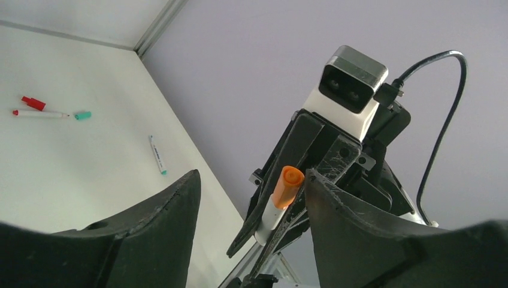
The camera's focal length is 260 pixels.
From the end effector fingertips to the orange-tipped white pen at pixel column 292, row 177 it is 26 millimetres.
